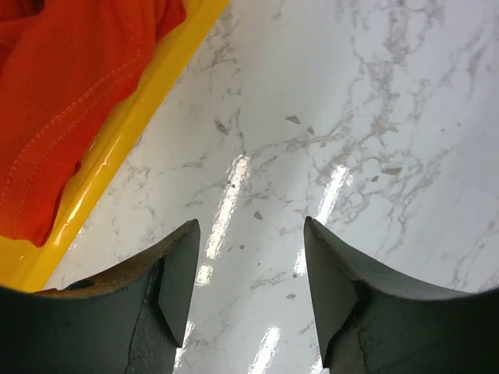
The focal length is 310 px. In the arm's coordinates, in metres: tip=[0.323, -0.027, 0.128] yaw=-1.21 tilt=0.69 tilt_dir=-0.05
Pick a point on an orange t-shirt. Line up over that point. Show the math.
Orange t-shirt: at (63, 86)
Going straight down, the gripper lands at: (209, 177)
Error right in the image ≈ -0.081 m
Error up in the image ≈ 0.067 m
Image right, in the arm's axes = (cos(yaw), sin(yaw)) = (cos(-1.21), sin(-1.21)) = (0.353, -0.936)
Image up, in the arm's axes = (-sin(yaw), cos(yaw)) = (0.936, 0.353)
Move = error right × image right + error up × image up = -0.081 × (0.353, -0.936) + 0.067 × (0.936, 0.353) = (0.034, 0.099) m
New position = tip + move = (0.323, -0.027) + (0.034, 0.099) = (0.357, 0.072) m
Length of the move = √(0.034² + 0.099²) = 0.105 m
Already lined up (within 0.02 m)? 0.105 ≥ 0.02, so no
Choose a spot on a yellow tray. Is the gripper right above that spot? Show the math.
Yellow tray: at (118, 152)
Going straight down, the gripper lands at: (209, 177)
Error right in the image ≈ -0.061 m
Error up in the image ≈ 0.033 m
Image right, in the arm's axes = (cos(yaw), sin(yaw)) = (cos(-1.21), sin(-1.21)) = (0.353, -0.936)
Image up, in the arm's axes = (-sin(yaw), cos(yaw)) = (0.936, 0.353)
Move = error right × image right + error up × image up = -0.061 × (0.353, -0.936) + 0.033 × (0.936, 0.353) = (0.009, 0.069) m
New position = tip + move = (0.323, -0.027) + (0.009, 0.069) = (0.332, 0.042) m
Length of the move = √(0.009² + 0.069²) = 0.070 m
Lined up (within 0.02 m)? 0.070 ≥ 0.02, so no
